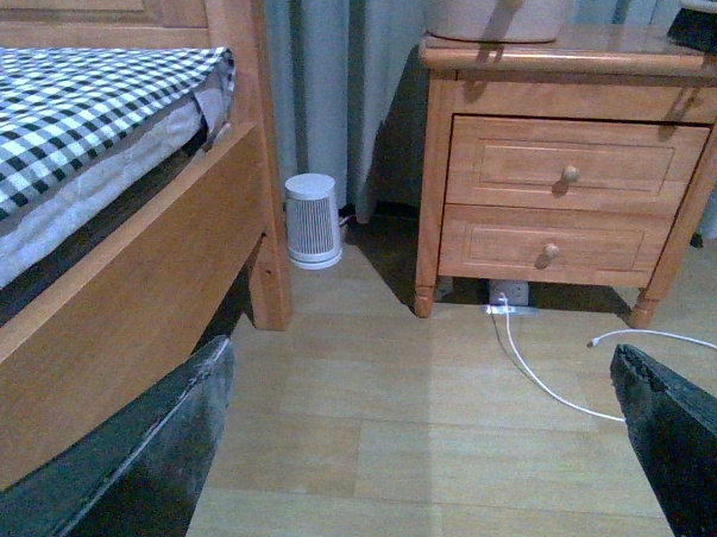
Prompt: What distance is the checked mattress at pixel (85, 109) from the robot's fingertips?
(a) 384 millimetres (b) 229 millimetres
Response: a

